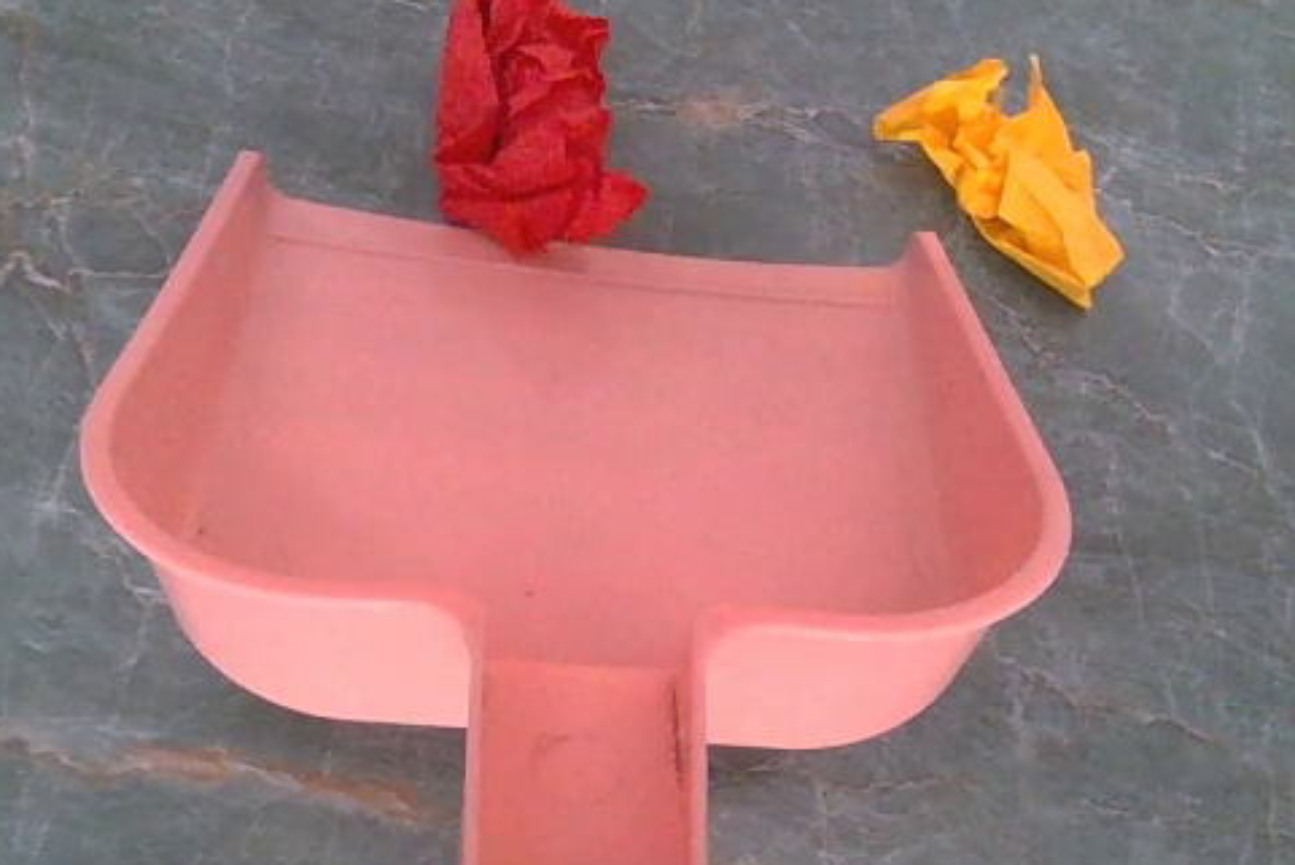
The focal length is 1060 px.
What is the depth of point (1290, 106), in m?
0.264
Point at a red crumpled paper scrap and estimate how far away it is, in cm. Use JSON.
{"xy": [529, 106], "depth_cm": 20.2}
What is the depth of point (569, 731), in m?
0.104
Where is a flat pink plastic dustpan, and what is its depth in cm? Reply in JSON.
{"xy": [564, 443], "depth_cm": 18.9}
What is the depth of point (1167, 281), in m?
0.241
